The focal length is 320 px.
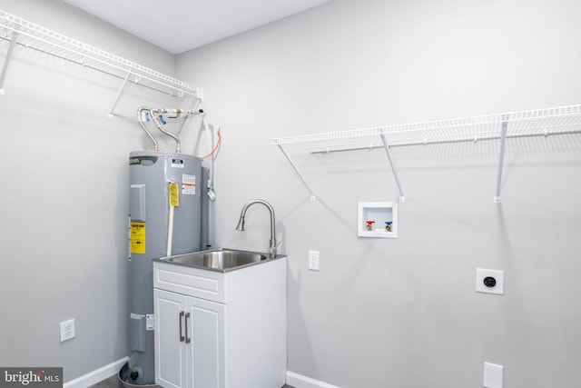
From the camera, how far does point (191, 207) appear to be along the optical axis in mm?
2326

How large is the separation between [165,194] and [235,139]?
0.66 metres

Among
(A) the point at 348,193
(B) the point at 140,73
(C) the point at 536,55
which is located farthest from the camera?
(B) the point at 140,73

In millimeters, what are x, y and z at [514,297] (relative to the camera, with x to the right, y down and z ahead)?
(1062, 491, 1523)

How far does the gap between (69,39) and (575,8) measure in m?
2.47

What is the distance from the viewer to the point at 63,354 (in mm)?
2006

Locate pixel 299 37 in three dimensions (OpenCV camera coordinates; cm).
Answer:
(6, -105, 216)

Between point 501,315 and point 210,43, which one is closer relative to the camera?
point 501,315

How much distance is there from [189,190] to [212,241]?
47cm

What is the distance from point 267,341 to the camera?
1997 millimetres

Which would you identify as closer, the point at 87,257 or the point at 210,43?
the point at 87,257

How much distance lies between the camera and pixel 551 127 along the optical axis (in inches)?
56.3

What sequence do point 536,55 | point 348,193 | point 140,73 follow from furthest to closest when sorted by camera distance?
point 140,73 → point 348,193 → point 536,55

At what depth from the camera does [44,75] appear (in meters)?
1.96

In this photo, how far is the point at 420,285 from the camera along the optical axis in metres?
1.74

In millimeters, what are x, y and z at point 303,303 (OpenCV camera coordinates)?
(87, 723, 2111)

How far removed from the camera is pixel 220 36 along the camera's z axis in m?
2.49

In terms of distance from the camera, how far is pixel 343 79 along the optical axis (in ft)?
6.52

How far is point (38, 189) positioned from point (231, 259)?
50.0 inches

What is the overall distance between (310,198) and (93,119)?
62.3 inches

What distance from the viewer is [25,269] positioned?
186 centimetres

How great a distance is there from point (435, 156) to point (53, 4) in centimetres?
246
